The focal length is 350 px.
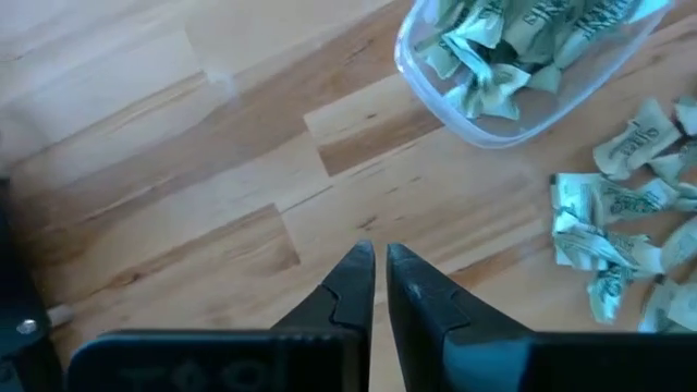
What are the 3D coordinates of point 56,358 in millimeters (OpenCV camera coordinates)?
(-202, 109, 239)

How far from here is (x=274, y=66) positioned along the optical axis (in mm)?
232

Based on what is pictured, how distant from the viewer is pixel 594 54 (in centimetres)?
20.8

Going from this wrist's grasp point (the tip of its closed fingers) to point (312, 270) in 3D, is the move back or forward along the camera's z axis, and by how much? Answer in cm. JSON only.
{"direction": "forward", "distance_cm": 12.4}

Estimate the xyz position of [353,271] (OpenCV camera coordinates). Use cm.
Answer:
(0.1, 1.7, 8.4)

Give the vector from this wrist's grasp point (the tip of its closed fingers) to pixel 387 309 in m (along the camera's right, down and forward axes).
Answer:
(0.014, 0.053, 0.122)

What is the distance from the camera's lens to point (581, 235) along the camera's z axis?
21.0cm

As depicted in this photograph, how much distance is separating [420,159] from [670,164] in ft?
0.500

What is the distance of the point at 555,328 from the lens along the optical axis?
0.227 metres

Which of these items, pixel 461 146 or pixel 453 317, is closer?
pixel 453 317

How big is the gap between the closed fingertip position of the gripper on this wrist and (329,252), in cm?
12.6

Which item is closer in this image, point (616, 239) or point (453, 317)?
point (453, 317)

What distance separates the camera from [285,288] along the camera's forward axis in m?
0.234

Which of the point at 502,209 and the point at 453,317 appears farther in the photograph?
the point at 502,209

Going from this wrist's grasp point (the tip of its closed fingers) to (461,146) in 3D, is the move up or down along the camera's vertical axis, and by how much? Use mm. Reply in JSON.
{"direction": "up", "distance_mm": 54}

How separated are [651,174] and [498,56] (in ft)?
0.407

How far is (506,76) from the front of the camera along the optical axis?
0.206 metres

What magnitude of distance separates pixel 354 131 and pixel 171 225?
13.8 cm

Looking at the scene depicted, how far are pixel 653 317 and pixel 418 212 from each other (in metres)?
0.160

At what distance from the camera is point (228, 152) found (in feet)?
0.768

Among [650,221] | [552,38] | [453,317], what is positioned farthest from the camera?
[650,221]

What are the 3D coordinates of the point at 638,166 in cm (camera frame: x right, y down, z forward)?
(17.9, -2.1, 21.7)

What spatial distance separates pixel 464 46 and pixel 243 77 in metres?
0.141

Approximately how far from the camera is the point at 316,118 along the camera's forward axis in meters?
0.231

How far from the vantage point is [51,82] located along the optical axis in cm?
23.7

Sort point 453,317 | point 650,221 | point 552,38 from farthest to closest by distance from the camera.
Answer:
point 650,221 > point 552,38 > point 453,317

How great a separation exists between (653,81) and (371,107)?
0.180m
